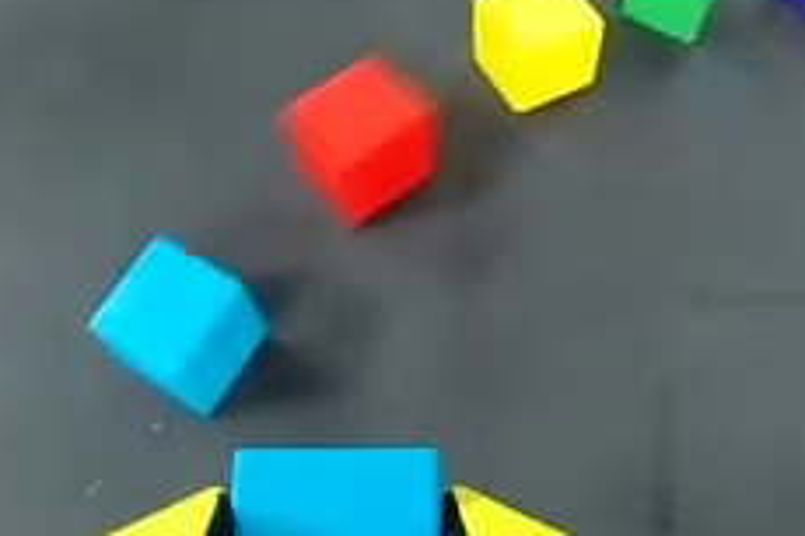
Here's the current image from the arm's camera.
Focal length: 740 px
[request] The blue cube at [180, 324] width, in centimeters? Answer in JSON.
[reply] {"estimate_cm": 3.8}
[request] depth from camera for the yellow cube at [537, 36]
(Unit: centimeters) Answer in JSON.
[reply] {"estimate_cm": 21.4}
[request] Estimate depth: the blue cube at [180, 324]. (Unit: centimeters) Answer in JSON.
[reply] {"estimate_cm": 17.5}
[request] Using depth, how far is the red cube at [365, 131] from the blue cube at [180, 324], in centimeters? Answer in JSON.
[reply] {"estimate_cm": 7.2}
